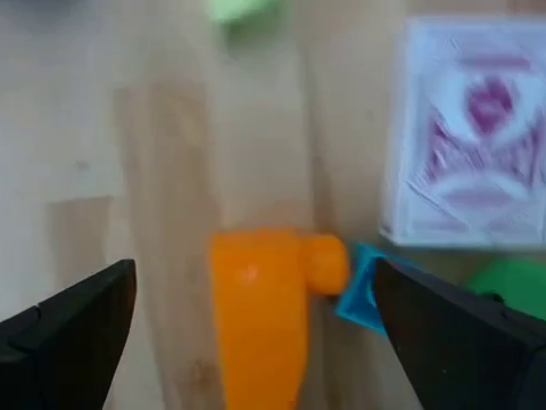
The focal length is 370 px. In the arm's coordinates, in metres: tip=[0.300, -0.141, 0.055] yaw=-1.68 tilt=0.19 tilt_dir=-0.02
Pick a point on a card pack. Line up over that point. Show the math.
Card pack: pixel (477, 144)
Where the gripper would land: (250, 237)
Offset right in the image ≈ 0.092 m
Offset up in the image ≈ 0.038 m
Image right, in the arm's axes = (cos(yaw), sin(yaw)) = (cos(-1.68), sin(-1.68)) = (-0.109, -0.994)
Image up, in the arm's axes = (-sin(yaw), cos(yaw)) = (0.994, -0.109)
Move = offset right · image right + offset up · image up = 0.092 · (-0.109, -0.994) + 0.038 · (0.994, -0.109) = (0.028, -0.096) m
Goal = tip + move = (0.300, -0.141) + (0.028, -0.096) = (0.328, -0.237) m
Distance to move = √(0.028² + (-0.096)²) = 0.100 m
Lined up to begin with (within 0.02 m)? 0.100 ≥ 0.02, so no
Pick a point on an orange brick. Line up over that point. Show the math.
Orange brick: pixel (262, 308)
Where the gripper would land: (250, 237)
Offset right in the image ≈ 0.005 m
Offset up in the image ≈ -0.028 m
Image right, in the arm's axes = (cos(yaw), sin(yaw)) = (cos(-1.68), sin(-1.68)) = (-0.109, -0.994)
Image up, in the arm's axes = (-sin(yaw), cos(yaw)) = (0.994, -0.109)
Move = offset right · image right + offset up · image up = 0.005 · (-0.109, -0.994) + (-0.028) · (0.994, -0.109) = (-0.028, -0.002) m
Goal = tip + move = (0.300, -0.141) + (-0.028, -0.002) = (0.272, -0.143) m
Distance to move = √((-0.028)² + (-0.002)²) = 0.028 m
Lined up to begin with (within 0.02 m)? 0.028 ≥ 0.02, so no
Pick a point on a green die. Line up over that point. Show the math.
Green die: pixel (528, 289)
Where the gripper would land: (250, 237)
Offset right in the image ≈ 0.108 m
Offset up in the image ≈ -0.018 m
Image right, in the arm's axes = (cos(yaw), sin(yaw)) = (cos(-1.68), sin(-1.68)) = (-0.109, -0.994)
Image up, in the arm's axes = (-sin(yaw), cos(yaw)) = (0.994, -0.109)
Move = offset right · image right + offset up · image up = 0.108 · (-0.109, -0.994) + (-0.018) · (0.994, -0.109) = (-0.030, -0.105) m
Goal = tip + move = (0.300, -0.141) + (-0.030, -0.105) = (0.270, -0.246) m
Distance to move = √((-0.030)² + (-0.105)²) = 0.109 m
Lined up to begin with (within 0.02 m)? 0.109 ≥ 0.02, so no
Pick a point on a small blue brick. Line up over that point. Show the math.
Small blue brick: pixel (356, 289)
Where the gripper would land: (250, 237)
Offset right in the image ≈ 0.046 m
Offset up in the image ≈ -0.023 m
Image right, in the arm's axes = (cos(yaw), sin(yaw)) = (cos(-1.68), sin(-1.68)) = (-0.109, -0.994)
Image up, in the arm's axes = (-sin(yaw), cos(yaw)) = (0.994, -0.109)
Move = offset right · image right + offset up · image up = 0.046 · (-0.109, -0.994) + (-0.023) · (0.994, -0.109) = (-0.028, -0.043) m
Goal = tip + move = (0.300, -0.141) + (-0.028, -0.043) = (0.272, -0.184) m
Distance to move = √((-0.028)² + (-0.043)²) = 0.051 m
Lined up to begin with (within 0.02 m)? 0.051 ≥ 0.02, so no
